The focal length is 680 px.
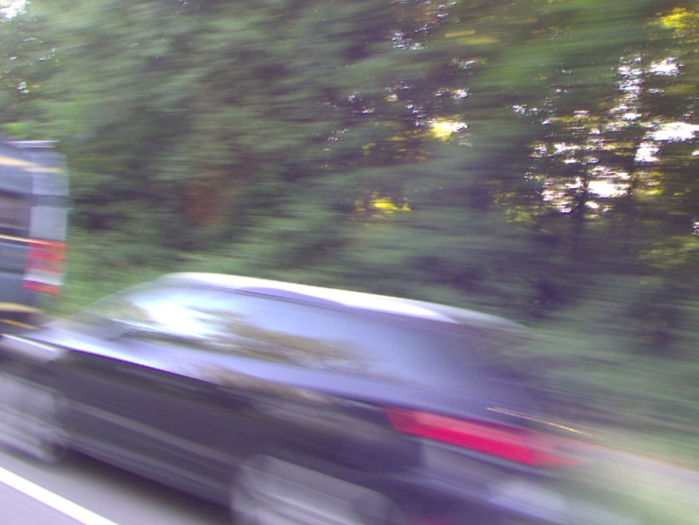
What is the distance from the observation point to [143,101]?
15456 millimetres

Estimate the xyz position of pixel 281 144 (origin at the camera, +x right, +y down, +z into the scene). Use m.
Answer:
(-1.47, -2.56, 16.07)

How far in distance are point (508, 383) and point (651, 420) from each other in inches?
225

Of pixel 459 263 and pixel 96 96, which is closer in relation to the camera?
pixel 459 263

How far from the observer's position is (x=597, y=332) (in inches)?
414

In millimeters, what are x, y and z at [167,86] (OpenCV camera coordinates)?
(-3657, -3453, 14970)

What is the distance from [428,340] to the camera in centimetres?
353

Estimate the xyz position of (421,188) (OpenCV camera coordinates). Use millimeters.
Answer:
(1490, -1440, 13811)

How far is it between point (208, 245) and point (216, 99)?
320 cm

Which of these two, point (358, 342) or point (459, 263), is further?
point (459, 263)

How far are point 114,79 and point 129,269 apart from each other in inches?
164

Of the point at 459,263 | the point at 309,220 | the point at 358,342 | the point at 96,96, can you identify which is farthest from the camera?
the point at 96,96

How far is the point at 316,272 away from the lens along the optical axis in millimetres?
13838

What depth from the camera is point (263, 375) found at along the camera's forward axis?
3773mm

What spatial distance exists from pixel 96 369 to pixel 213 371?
99 cm

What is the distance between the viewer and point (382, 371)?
3417 millimetres

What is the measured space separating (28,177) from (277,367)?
5.84 meters

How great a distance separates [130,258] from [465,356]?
14.6 meters

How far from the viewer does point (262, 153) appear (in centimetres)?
1576

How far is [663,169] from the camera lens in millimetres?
20931

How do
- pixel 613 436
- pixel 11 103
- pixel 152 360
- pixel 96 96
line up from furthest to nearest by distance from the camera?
pixel 11 103 > pixel 96 96 > pixel 613 436 > pixel 152 360

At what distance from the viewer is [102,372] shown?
4.58m

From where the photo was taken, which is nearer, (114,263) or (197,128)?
(197,128)
